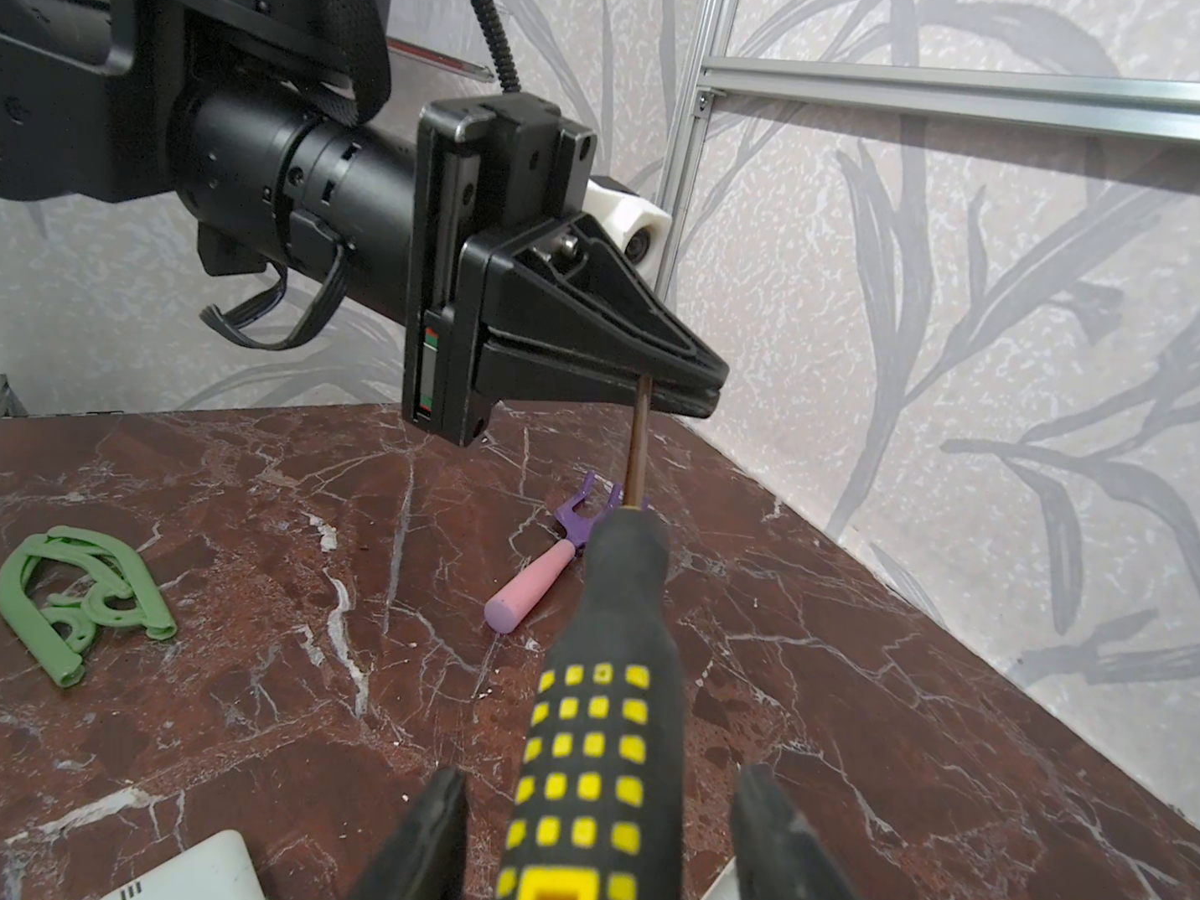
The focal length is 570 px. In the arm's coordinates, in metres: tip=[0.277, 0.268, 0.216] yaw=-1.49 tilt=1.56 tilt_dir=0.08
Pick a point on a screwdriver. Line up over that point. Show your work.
Screwdriver: at (597, 726)
Going straight down, the gripper lands at: (586, 791)
Gap right in the picture: about -0.002 m
Gap up in the picture: about -0.004 m
Picture right, in the arm's axes = (cos(yaw), sin(yaw)) = (cos(-1.49), sin(-1.49)) = (0.081, -0.997)
Picture up, in the arm's axes = (-sin(yaw), cos(yaw)) = (0.997, 0.081)
Move = gap right * picture right + gap up * picture up = -0.002 * (0.081, -0.997) + (-0.004) * (0.997, 0.081) = (-0.004, 0.002) m
Goal = tip + move = (0.277, 0.268) + (-0.004, 0.002) = (0.273, 0.270) m
Length of the move = sqrt((-0.004)^2 + 0.002^2) = 0.004 m
Lined up already (within 0.02 m)? 0.004 < 0.02, so yes
